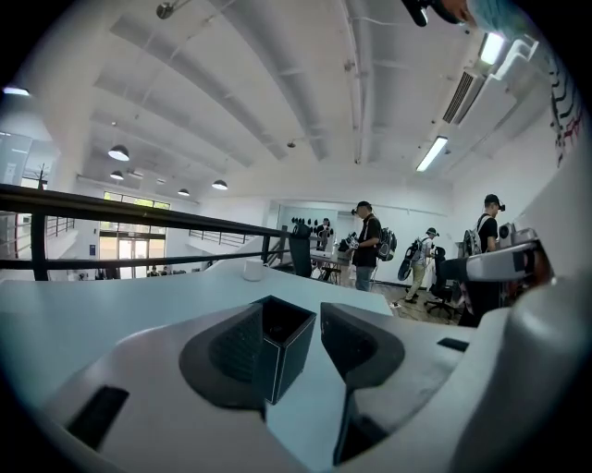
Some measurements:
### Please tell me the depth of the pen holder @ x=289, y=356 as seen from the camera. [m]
about 0.13 m

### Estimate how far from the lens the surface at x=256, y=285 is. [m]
about 0.58 m

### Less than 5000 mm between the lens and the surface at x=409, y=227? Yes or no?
yes

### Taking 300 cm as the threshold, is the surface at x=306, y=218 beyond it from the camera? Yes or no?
yes

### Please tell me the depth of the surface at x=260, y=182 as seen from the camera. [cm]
about 536 cm

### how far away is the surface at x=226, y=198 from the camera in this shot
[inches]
about 234 in

